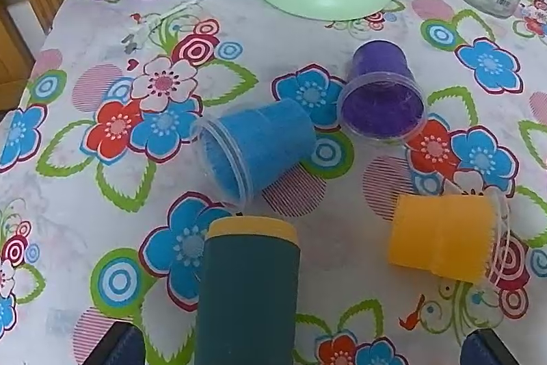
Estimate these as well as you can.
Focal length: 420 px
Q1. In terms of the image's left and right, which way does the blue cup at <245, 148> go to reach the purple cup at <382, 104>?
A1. right

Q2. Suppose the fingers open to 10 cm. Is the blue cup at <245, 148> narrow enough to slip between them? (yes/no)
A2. yes

